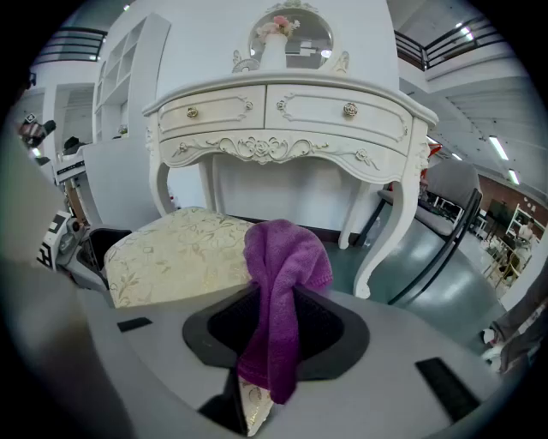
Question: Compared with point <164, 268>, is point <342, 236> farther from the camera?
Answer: Yes

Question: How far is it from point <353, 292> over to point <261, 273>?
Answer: Somewhere around 63.1 centimetres.

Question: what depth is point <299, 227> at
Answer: About 13.1 centimetres from the camera.

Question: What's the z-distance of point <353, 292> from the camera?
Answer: I'd estimate 51.4 centimetres.

